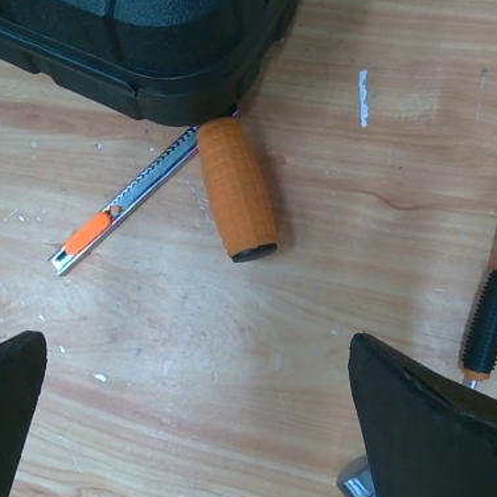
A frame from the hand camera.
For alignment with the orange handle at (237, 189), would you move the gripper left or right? Right.
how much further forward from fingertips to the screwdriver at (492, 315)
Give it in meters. About 0.04 m.
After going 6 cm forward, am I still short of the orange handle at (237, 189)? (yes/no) Yes
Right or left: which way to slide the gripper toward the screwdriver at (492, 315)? Right, no doubt.
